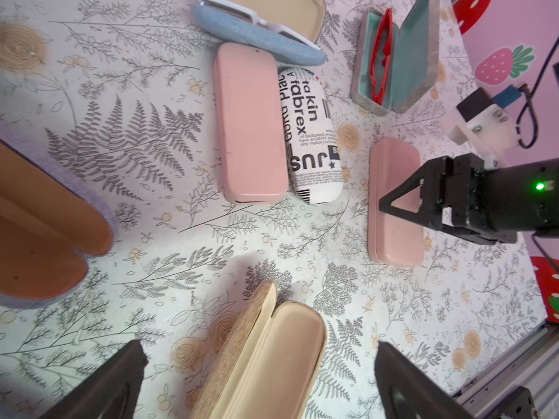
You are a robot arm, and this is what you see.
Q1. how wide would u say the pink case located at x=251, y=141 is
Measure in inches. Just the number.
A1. 2.8

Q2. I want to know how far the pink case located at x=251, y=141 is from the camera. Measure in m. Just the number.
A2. 0.245

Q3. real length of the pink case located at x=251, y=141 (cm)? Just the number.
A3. 16.4

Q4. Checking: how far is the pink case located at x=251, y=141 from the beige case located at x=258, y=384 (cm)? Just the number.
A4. 23.2

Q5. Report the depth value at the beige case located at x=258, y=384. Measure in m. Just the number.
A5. 0.237

